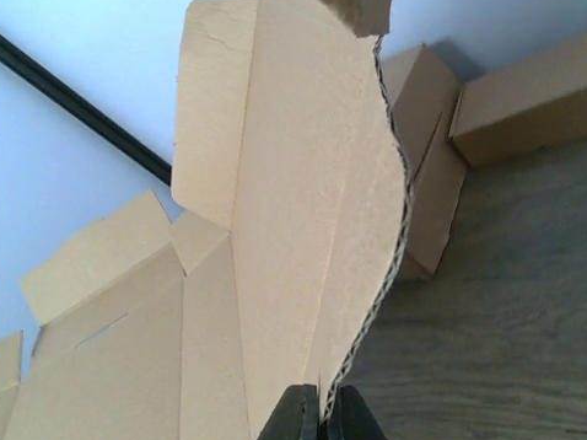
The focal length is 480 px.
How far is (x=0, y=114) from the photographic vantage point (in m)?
0.837

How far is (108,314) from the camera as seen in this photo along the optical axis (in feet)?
1.398

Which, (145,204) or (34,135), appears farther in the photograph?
(34,135)

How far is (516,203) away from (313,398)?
1.517 feet

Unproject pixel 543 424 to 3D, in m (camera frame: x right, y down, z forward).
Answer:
(0.185, 0.151, 0.339)

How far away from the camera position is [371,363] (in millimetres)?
497

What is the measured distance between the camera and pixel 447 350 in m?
0.437

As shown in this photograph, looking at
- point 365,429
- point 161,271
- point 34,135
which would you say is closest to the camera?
point 365,429

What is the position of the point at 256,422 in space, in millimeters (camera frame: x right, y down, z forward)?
(-17, 91, 213)

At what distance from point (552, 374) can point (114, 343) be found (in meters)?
0.343

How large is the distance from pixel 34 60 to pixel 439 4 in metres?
0.696

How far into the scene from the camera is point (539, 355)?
0.372m

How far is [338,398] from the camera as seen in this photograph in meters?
0.084

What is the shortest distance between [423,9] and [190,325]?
1.491 feet

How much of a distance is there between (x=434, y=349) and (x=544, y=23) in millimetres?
384

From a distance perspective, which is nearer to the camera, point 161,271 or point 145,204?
point 161,271

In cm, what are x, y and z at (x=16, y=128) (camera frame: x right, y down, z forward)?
(-47.7, -15.7, 84.7)

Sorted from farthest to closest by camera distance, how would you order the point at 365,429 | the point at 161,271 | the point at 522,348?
the point at 161,271, the point at 522,348, the point at 365,429

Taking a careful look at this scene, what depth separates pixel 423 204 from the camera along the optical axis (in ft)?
1.682

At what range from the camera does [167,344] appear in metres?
0.335

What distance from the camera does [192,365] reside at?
0.976 feet

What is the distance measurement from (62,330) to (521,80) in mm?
535
